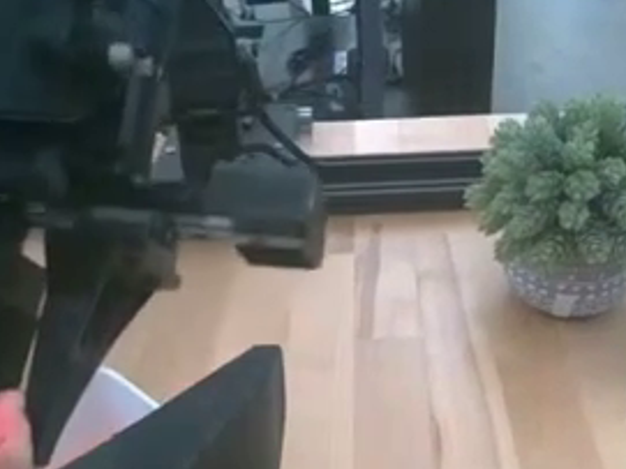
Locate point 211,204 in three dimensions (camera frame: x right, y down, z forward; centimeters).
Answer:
(-3.1, -0.9, 23.9)

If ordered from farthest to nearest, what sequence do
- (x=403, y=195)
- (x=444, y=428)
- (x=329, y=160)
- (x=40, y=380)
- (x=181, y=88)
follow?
(x=329, y=160) → (x=403, y=195) → (x=181, y=88) → (x=444, y=428) → (x=40, y=380)

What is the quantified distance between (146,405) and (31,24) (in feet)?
0.700

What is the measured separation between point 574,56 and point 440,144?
2.902 meters

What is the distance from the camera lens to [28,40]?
205 mm

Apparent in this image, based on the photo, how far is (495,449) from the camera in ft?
1.393

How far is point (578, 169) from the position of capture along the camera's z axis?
0.459m

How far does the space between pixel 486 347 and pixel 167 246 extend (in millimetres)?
312

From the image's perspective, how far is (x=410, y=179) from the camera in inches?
26.51

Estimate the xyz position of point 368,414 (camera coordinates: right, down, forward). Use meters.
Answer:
(0.035, 0.113, 0.460)

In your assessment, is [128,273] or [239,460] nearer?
[239,460]

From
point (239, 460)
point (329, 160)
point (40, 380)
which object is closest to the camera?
point (239, 460)

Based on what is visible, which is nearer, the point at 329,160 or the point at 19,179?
the point at 19,179

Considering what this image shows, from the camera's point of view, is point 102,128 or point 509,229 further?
point 509,229

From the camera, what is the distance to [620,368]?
1.542 ft

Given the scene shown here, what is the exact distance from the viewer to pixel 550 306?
1.663 ft

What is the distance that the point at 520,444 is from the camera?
426 millimetres

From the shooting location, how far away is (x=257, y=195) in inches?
9.25

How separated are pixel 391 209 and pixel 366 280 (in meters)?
0.103

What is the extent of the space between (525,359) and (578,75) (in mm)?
2963

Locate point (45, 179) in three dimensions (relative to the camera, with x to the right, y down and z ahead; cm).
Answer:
(-8.4, -1.7, 24.6)

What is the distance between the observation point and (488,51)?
2.636 metres

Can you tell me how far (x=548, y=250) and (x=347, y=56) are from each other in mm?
2803
